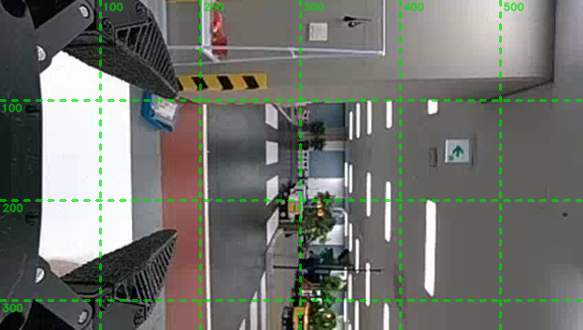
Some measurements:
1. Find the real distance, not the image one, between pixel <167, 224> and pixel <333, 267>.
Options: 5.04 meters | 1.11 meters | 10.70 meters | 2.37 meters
5.04 meters
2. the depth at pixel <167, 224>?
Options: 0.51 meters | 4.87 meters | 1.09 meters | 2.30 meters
2.30 meters
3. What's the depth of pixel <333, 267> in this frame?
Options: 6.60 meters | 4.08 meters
6.60 meters
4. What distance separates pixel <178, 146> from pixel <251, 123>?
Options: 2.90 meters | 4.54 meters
2.90 meters
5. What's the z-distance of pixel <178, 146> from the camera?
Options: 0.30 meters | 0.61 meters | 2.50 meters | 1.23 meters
2.50 meters
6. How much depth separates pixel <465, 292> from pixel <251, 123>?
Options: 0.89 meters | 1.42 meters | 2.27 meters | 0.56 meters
2.27 meters
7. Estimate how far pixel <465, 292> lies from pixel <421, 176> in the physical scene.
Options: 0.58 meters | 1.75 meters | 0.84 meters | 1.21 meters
1.75 meters
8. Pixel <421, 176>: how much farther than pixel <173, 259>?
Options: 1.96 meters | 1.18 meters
1.96 meters
